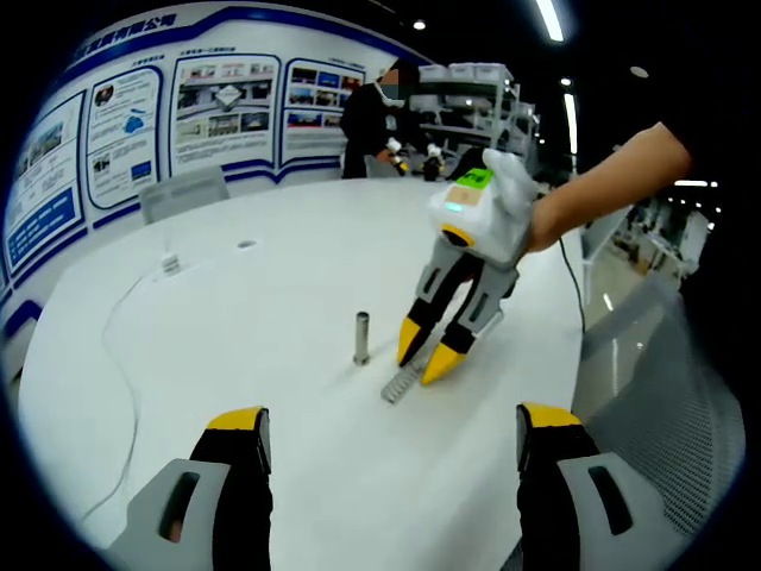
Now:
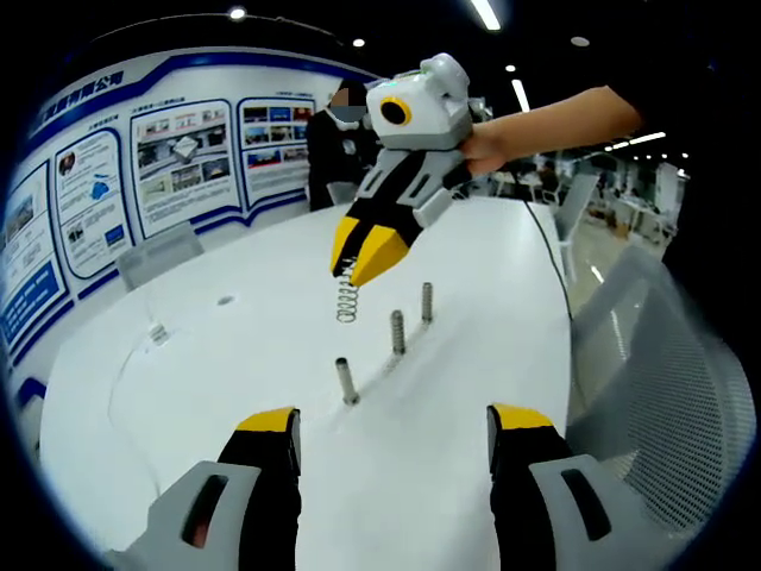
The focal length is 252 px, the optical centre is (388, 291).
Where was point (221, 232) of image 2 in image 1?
[249, 183]
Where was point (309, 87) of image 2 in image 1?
[363, 59]
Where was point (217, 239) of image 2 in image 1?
[244, 188]
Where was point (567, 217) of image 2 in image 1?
[593, 238]
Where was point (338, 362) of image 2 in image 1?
[359, 315]
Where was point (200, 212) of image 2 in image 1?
[231, 161]
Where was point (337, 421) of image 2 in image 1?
[344, 380]
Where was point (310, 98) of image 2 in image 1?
[362, 69]
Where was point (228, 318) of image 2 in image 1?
[246, 262]
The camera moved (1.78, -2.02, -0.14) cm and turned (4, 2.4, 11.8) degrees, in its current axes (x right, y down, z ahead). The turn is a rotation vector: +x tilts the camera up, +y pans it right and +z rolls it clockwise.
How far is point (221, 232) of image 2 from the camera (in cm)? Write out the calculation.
Same point in image 1: (249, 183)
Lens distortion: too large to triangulate
Depth ≈ 183.6 cm
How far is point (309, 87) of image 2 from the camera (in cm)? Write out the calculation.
Same point in image 1: (363, 59)
Lens distortion: too large to triangulate
Depth ≈ 200.3 cm
